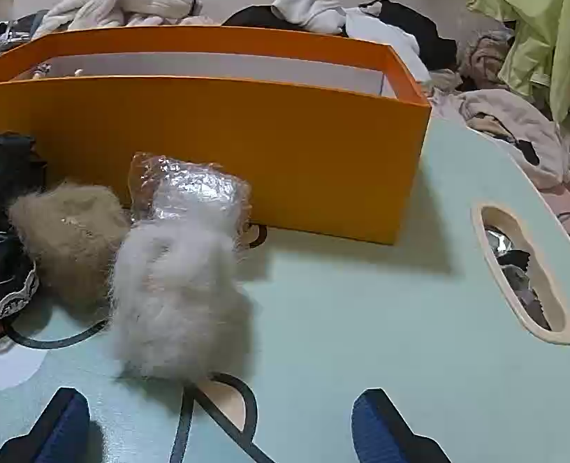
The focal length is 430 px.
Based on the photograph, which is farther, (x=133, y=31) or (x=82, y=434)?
(x=133, y=31)

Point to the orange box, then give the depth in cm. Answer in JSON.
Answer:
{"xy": [220, 151], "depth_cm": 16.8}

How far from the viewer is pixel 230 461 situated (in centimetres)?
10.2

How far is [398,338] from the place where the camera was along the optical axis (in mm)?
146

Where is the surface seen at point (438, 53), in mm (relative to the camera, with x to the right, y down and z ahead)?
(444, -506, 1089)

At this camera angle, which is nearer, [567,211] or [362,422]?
[362,422]

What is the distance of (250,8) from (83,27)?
494 mm

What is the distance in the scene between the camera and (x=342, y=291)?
0.163m

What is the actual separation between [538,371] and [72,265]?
0.173 meters

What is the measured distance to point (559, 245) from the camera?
21.0cm

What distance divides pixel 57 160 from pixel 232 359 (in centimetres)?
12.0

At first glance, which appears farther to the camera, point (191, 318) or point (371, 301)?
point (371, 301)

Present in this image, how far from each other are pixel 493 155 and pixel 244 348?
260 millimetres

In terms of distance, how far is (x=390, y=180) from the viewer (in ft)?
0.560

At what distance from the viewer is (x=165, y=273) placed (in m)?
0.112

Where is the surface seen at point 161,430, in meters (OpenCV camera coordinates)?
(-0.034, 0.056, 0.107)

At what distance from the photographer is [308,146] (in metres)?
0.165

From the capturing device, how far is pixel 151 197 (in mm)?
148

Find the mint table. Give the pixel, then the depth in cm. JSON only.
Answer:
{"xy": [360, 306], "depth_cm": 15.7}
